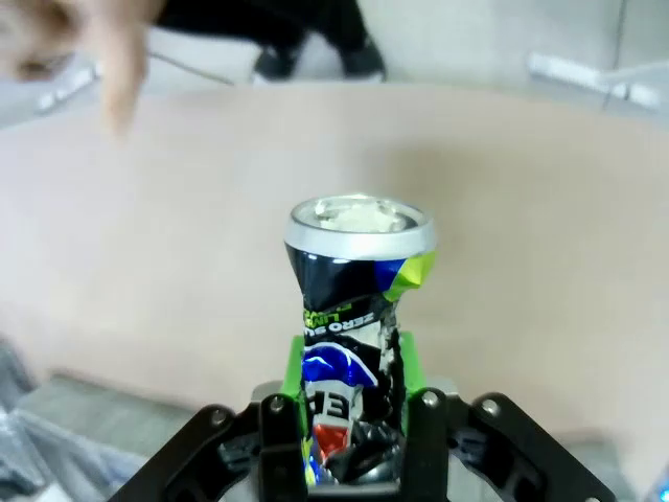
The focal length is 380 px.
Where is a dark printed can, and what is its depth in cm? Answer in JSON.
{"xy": [361, 250], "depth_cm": 10.5}
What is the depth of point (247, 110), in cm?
22.9
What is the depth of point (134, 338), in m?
0.321
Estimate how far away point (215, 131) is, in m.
0.238
